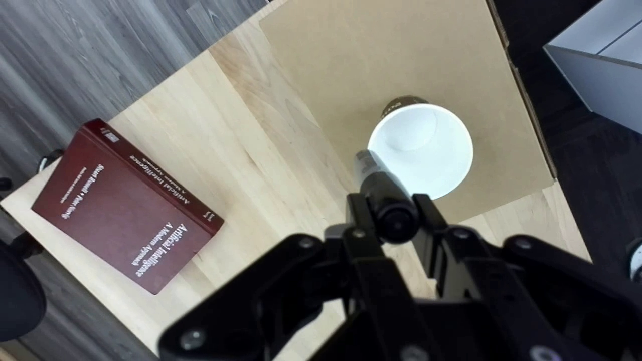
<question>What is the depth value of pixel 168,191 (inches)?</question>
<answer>Around 22 inches.</answer>
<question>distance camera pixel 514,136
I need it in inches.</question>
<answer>16 inches, roughly.</answer>
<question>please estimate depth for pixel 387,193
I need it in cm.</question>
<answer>Depth: 16 centimetres.</answer>
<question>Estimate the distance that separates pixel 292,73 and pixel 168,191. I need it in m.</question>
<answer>I'd say 0.28 metres.</answer>
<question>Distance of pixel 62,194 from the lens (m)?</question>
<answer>Looks like 0.57 metres.</answer>
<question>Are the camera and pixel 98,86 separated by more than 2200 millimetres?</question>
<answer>nope</answer>
